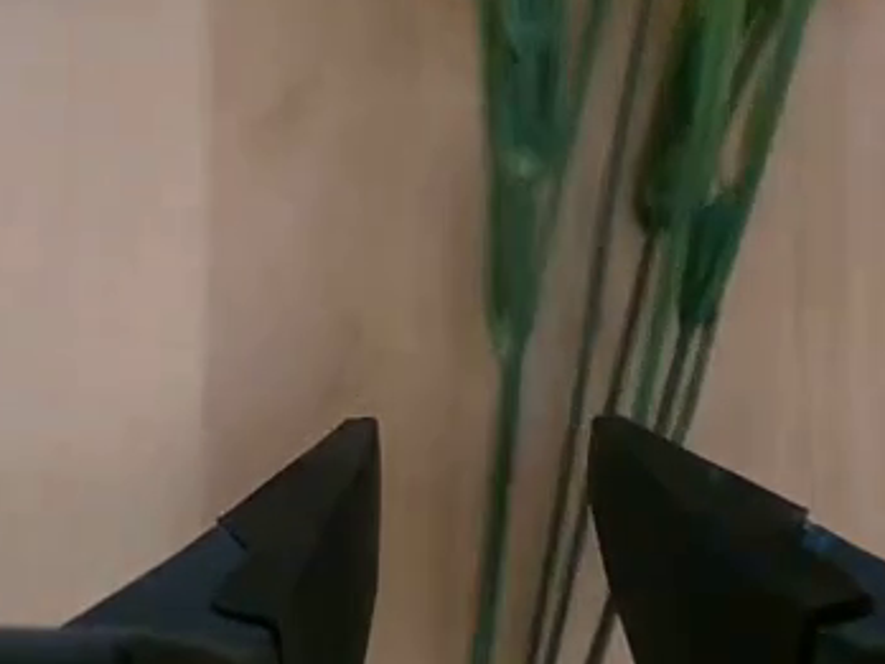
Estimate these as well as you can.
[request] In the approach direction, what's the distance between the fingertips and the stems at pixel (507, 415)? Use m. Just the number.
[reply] 0.016
